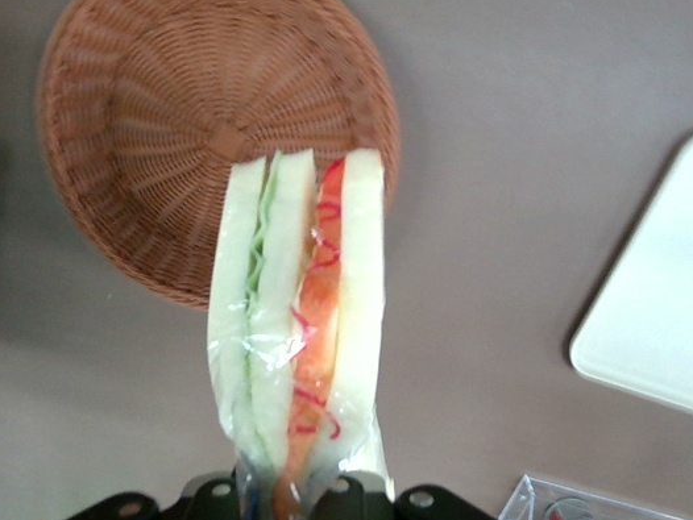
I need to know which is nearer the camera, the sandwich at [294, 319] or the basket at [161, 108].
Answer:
The sandwich, it seems.
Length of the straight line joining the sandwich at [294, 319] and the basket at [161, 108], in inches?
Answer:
Somewhere around 15.2 inches.
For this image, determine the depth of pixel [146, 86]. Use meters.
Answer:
Close to 0.446 meters.
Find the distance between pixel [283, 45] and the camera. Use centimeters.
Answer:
Estimated at 42.6 centimeters.
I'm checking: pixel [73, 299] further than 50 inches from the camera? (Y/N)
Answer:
N
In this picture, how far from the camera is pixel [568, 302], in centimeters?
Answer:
Looks like 50.8 centimeters.
